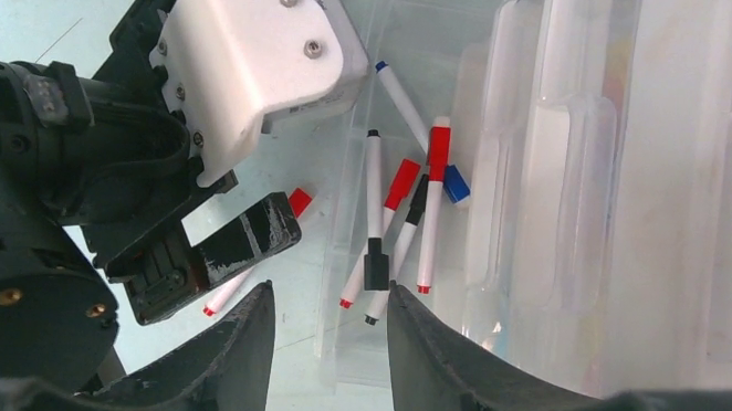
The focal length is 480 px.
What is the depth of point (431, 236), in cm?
30.5
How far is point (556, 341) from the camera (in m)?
0.189
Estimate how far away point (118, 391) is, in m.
0.070
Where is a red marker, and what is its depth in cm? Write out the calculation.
Pixel: (440, 134)
Opposite edges: (425, 293), (442, 117)
Apparent size = √((442 − 425)² + (293 − 117)²) = 177 px
Physical size ≈ 11.2 cm
Depth = focal length × physical size / apparent size = 480 × 11.2 / 177 = 30.4 cm
